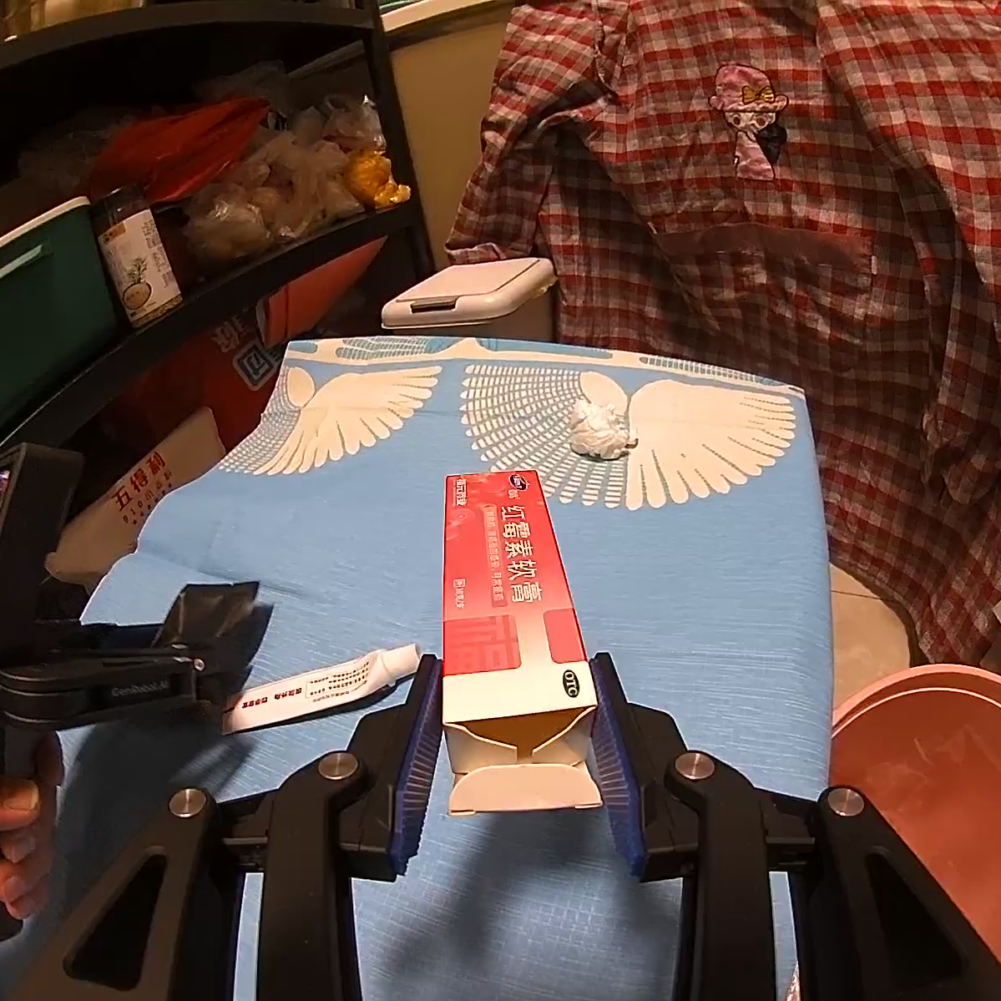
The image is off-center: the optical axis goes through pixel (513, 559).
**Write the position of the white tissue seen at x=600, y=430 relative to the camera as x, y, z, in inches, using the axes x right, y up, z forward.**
(2.2, 3.1, 13.0)

